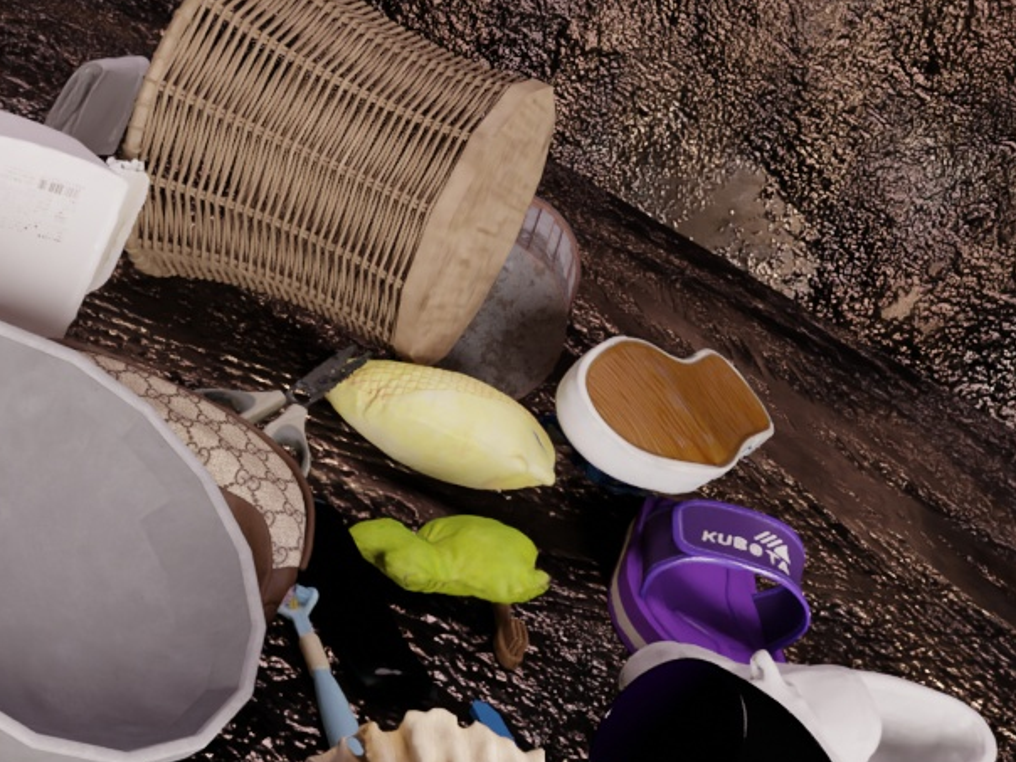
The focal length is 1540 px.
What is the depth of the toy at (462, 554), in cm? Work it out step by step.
Edge pixels: (356, 547), (548, 575)
Actual size ≈ 9.8 cm
Size in the image = √((548 − 356)² + (575 − 547)²) = 194 px
Distance from the camera = focal length × actual size / size in the image = 1540 × 9.8 / 194 = 77.8 cm
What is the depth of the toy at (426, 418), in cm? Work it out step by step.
Edge pixels: (325, 394), (556, 480)
Actual size ≈ 15.2 cm
Size in the image = √((556 − 325)² + (480 − 394)²) = 246 px
Distance from the camera = focal length × actual size / size in the image = 1540 × 15.2 / 246 = 95.2 cm
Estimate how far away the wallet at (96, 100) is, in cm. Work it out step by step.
Edge pixels: (145, 57), (91, 151)
Actual size ≈ 8.3 cm
Size in the image = √((145 − 91)² + (151 − 57)²) = 108 px
Distance from the camera = focal length × actual size / size in the image = 1540 × 8.3 / 108 = 118.4 cm
